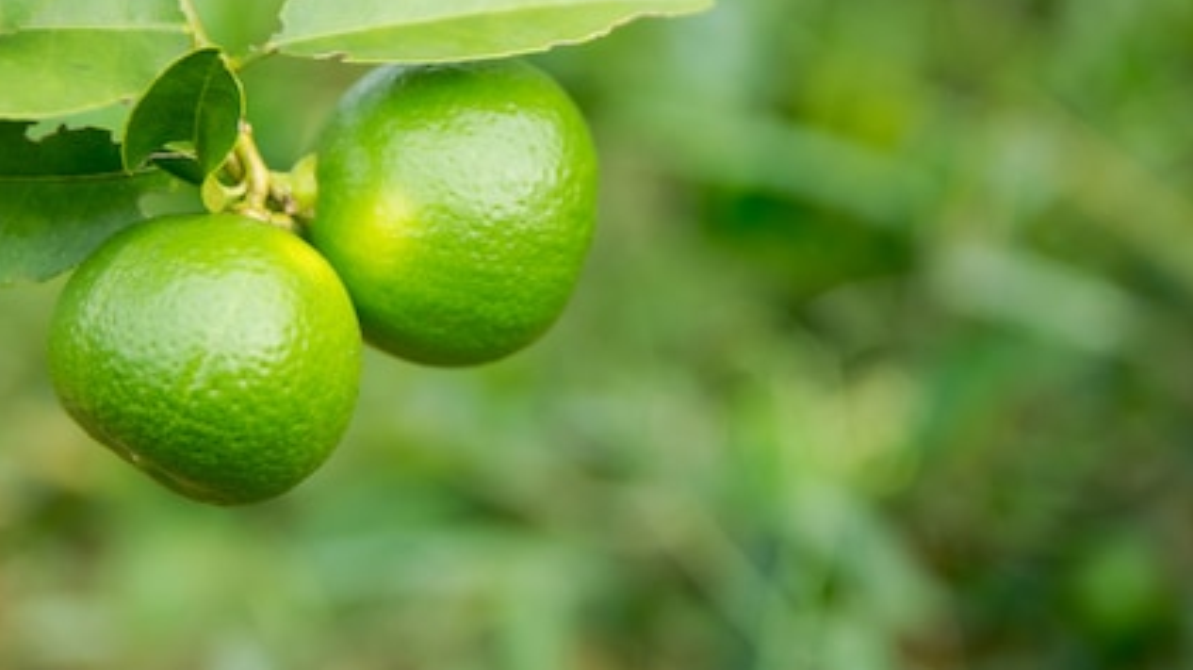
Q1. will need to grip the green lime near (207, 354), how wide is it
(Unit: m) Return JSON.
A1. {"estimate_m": 0.047}

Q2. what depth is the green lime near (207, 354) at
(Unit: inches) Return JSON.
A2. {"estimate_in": 19.5}

